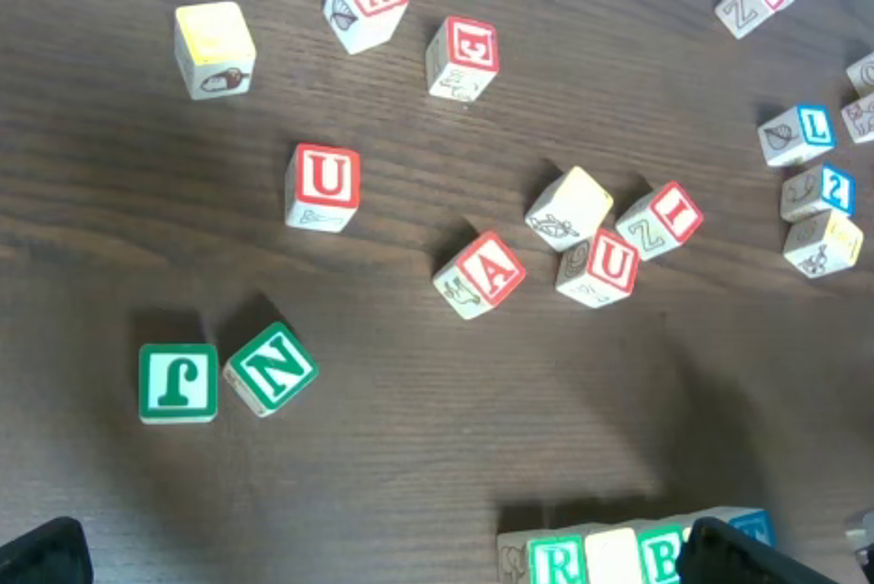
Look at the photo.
(1) How should the TCP move vertically in its camera image, up or down, to point straight at the red-lettered cube at pixel (323,181)?
Solution: up
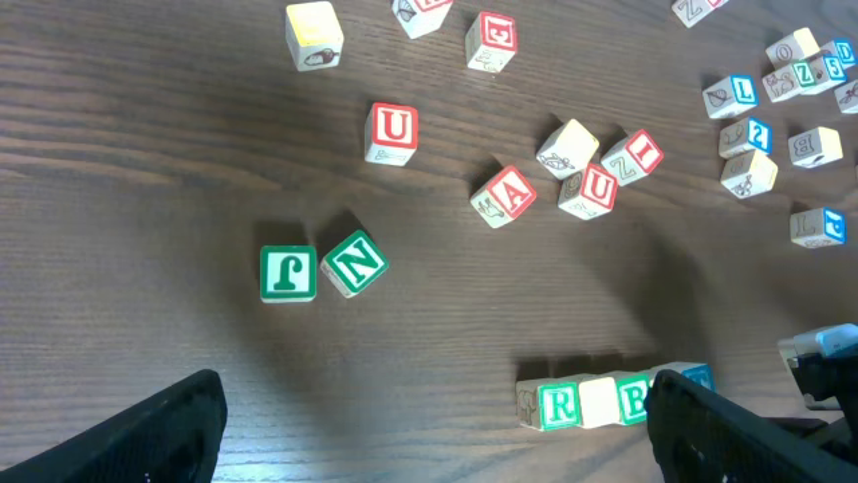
(2) How should the TCP move vertically in its camera image, up or down, to point straight at the red-lettered cube at pixel (392,132)?
Solution: up
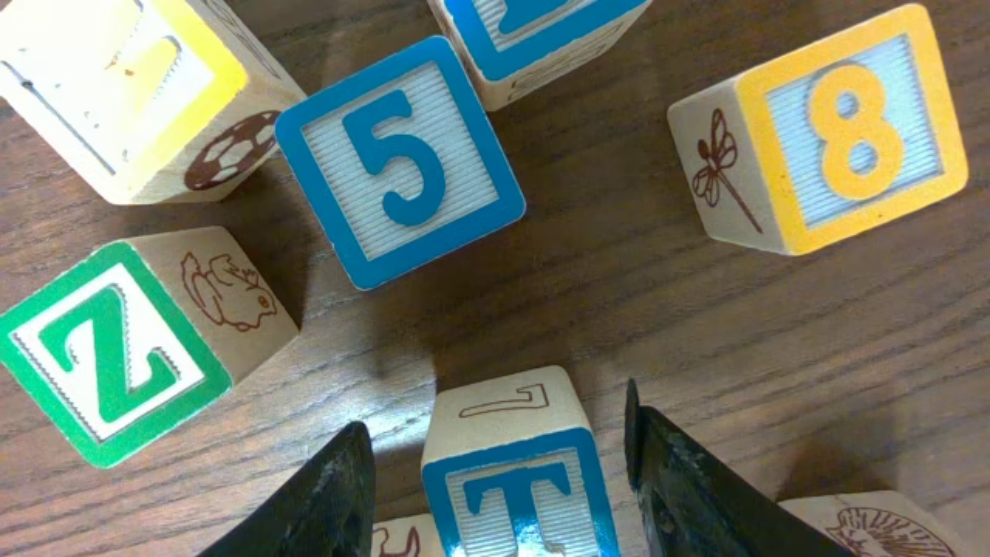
(3) How should the TCP move vertically in its camera image, up or down, to point straight at the yellow cube at pixel (146,84)?
Solution: up
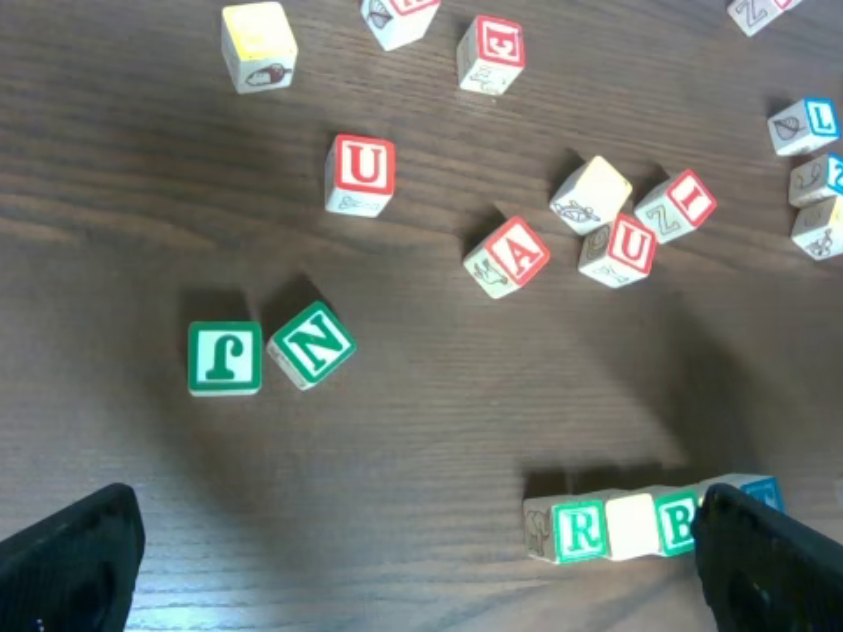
(4) How should the TCP move vertically in its camera image, up or down, to point straight at the red-lettered cube at pixel (360,172)?
Solution: up
